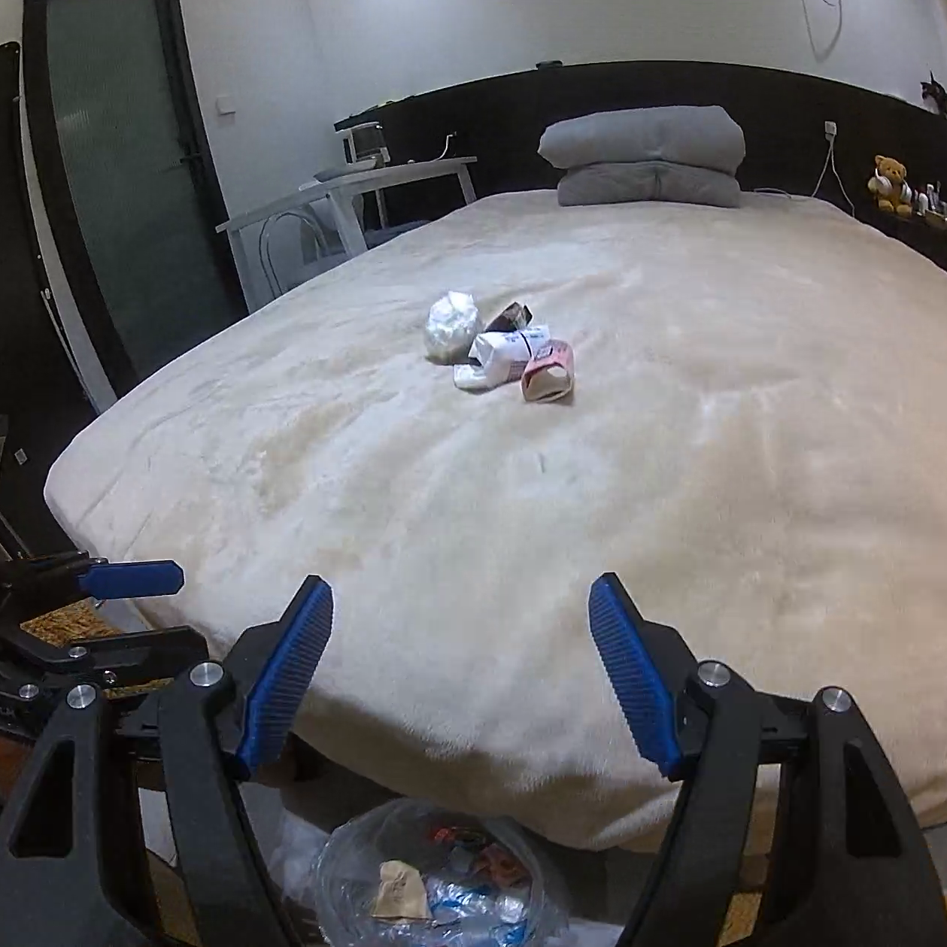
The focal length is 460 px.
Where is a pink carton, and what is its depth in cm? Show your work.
Position in the image: (550, 374)
Edge pixels: (523, 371), (574, 371)
Size in pixels = 574 - 523 = 51 px
Physical size ~ 3.3 cm
Depth = focal length * physical size / size in pixels = 460 * 3.3 / 51 = 29.8 cm
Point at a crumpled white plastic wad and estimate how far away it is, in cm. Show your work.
Position in the image: (453, 326)
Edge pixels: (424, 328), (481, 328)
Size in pixels = 481 - 424 = 57 px
Physical size ~ 5.0 cm
Depth = focal length * physical size / size in pixels = 460 * 5.0 / 57 = 40.4 cm
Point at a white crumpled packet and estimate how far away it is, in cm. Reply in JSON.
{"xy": [504, 353], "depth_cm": 33.1}
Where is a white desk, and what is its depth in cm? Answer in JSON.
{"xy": [350, 194], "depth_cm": 113.1}
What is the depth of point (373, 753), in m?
0.232
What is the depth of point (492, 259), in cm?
72.1
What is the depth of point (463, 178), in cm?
176.7
